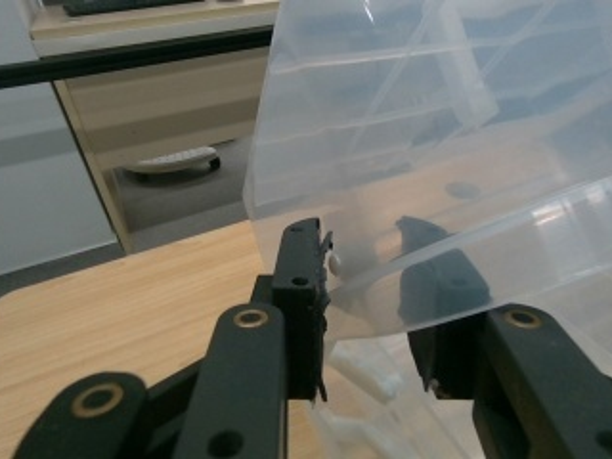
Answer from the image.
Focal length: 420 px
Q: What depth does the camera see the point at (x=108, y=115) at? (in m) Digits only.
A: 1.26
Q: I'd like the distance from the camera to the point at (x=205, y=171). (in m) Digits only.
A: 1.95
Q: At what distance from the camera does the point at (x=73, y=249) appear? (in m) Digits only.
A: 1.38
Q: what is distance between the point at (x=73, y=249) and the point at (x=165, y=371)
(in m) Digits only.
A: 1.22
Q: Which is nearer in depth, the point at (x=165, y=371) or the point at (x=492, y=343)?
A: point at (x=492, y=343)
Q: Estimate, in the real 3D scene, the distance from the point at (x=262, y=362) to the point at (x=125, y=247). (in m) Digits only.
A: 1.50
